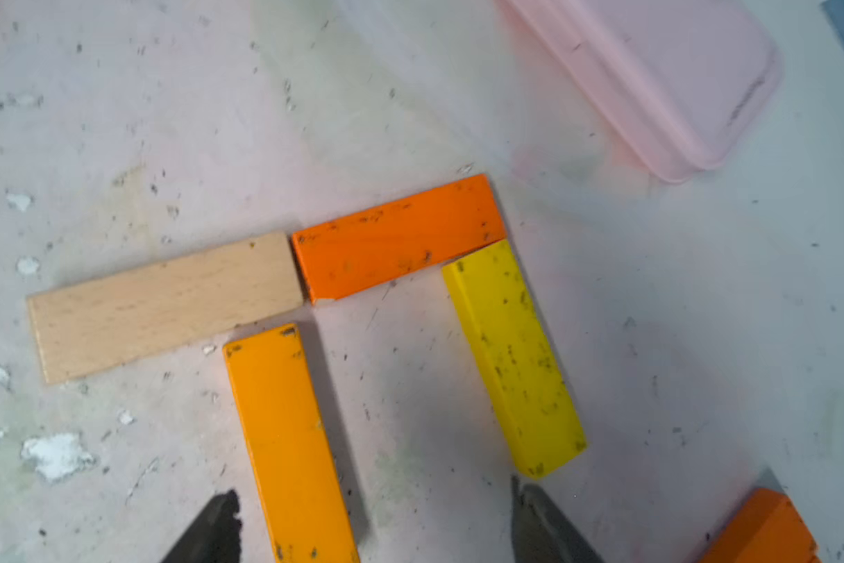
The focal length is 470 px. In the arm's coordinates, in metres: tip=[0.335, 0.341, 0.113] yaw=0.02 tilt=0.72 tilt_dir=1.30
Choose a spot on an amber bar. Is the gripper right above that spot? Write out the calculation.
Amber bar: pixel (293, 458)
Where the gripper would land: (314, 439)
Error right in the image: about -0.008 m
Error up in the image: about -0.006 m
Image right, in the arm's axes = (cos(yaw), sin(yaw)) = (cos(0.02), sin(0.02)) = (1.000, 0.020)
Image up, in the arm's axes = (-sin(yaw), cos(yaw)) = (-0.020, 1.000)
Move = error right * image right + error up * image up = -0.008 * (1.000, 0.020) + (-0.006) * (-0.020, 1.000) = (-0.008, -0.006) m
Target = tip + move = (0.335, 0.341) + (-0.008, -0.006) = (0.327, 0.335) m
Length of the move = sqrt((-0.008)^2 + (-0.006)^2) = 0.010 m
Lined up (within 0.02 m)? 0.010 < 0.02, so yes
